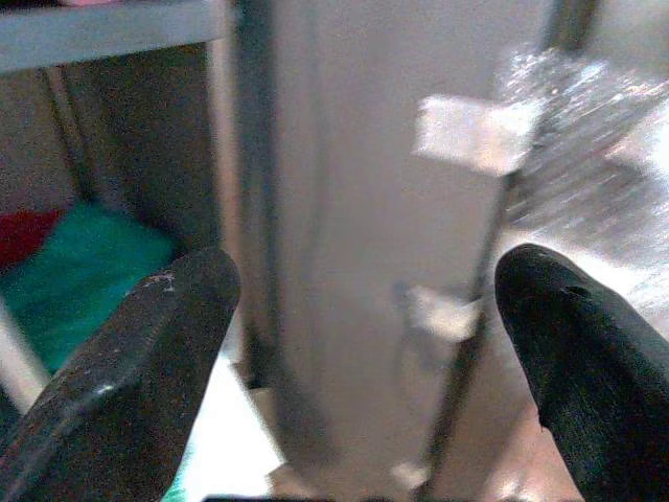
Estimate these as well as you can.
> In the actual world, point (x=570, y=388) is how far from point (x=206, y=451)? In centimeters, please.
35.4 cm
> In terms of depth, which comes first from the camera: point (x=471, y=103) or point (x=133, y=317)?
point (x=133, y=317)
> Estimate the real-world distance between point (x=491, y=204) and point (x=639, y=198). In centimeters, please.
7.6 cm
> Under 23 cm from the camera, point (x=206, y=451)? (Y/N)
N
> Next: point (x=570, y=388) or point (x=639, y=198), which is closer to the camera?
point (x=570, y=388)
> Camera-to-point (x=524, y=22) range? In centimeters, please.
20.5 cm
